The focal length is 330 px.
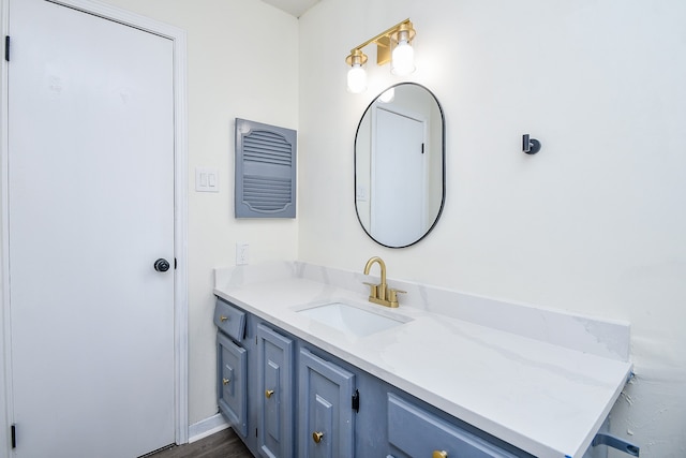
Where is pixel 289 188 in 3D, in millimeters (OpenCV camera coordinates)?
(-335, -257, 2053)

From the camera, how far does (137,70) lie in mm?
1541

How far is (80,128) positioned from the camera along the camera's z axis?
1410 millimetres

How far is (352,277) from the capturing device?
1728mm

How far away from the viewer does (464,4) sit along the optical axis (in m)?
1.26

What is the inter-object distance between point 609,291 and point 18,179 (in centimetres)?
213

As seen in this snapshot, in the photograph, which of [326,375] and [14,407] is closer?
[326,375]

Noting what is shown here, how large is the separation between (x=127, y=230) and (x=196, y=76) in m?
0.86

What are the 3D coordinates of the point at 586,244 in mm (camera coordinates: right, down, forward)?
(732, 45, 977)

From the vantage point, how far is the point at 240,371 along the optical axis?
1572 mm

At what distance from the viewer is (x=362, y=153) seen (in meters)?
1.69

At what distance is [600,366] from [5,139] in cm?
218

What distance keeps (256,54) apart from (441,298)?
5.64 ft

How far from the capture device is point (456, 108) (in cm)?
130

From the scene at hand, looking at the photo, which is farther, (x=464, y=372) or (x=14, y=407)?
(x=14, y=407)

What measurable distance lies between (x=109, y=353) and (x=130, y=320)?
0.16 metres

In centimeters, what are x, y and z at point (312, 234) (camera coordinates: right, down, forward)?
(-19, 3, 203)

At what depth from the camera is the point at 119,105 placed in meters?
1.50

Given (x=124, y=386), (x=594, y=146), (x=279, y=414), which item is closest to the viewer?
(x=594, y=146)

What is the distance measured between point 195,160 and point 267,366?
110 cm

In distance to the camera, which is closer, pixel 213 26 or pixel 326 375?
pixel 326 375

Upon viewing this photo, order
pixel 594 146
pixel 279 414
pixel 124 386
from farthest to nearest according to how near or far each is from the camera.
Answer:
1. pixel 124 386
2. pixel 279 414
3. pixel 594 146

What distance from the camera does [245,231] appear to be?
1.91 m
